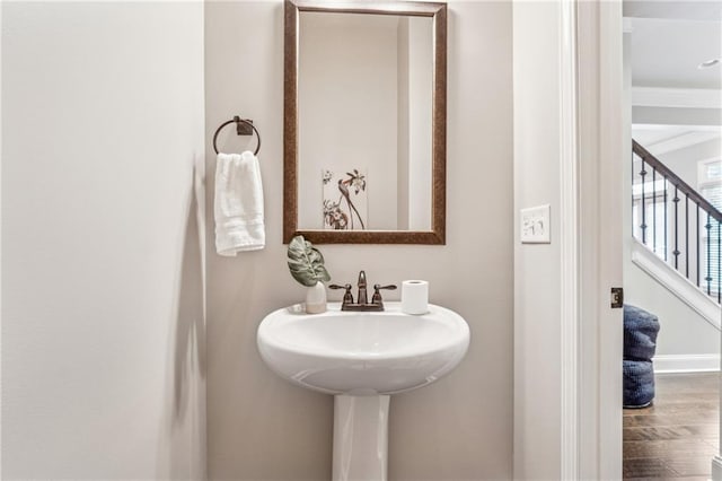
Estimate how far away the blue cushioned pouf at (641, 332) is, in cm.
242.2
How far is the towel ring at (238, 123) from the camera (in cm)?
148.5
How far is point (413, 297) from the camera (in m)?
1.389
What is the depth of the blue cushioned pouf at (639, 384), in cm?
236.3
